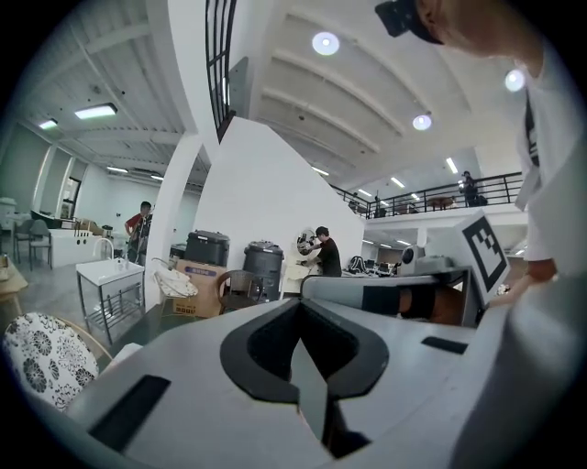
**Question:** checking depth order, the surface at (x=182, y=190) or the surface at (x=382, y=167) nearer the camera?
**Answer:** the surface at (x=182, y=190)

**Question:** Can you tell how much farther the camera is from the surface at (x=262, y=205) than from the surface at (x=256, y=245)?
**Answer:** 0.67 metres

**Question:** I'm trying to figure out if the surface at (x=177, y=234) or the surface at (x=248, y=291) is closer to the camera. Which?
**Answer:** the surface at (x=248, y=291)

